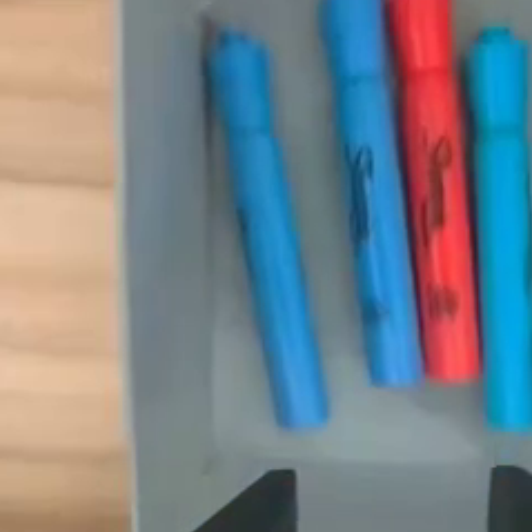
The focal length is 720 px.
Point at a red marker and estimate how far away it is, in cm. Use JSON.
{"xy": [421, 27], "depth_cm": 20.4}
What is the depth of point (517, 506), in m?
0.09
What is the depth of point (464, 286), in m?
0.22
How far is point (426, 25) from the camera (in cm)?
20.4
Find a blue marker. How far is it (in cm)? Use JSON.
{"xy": [352, 23], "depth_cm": 20.4}
